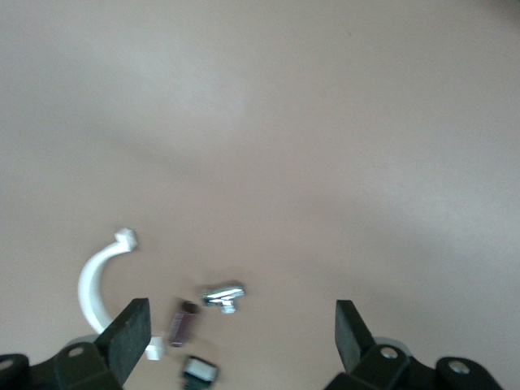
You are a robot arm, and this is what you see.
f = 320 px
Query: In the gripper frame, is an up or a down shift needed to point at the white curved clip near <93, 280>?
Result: down
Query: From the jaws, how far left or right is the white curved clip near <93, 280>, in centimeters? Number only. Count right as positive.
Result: -24.3
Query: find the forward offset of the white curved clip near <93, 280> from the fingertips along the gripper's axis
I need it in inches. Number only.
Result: 11.7
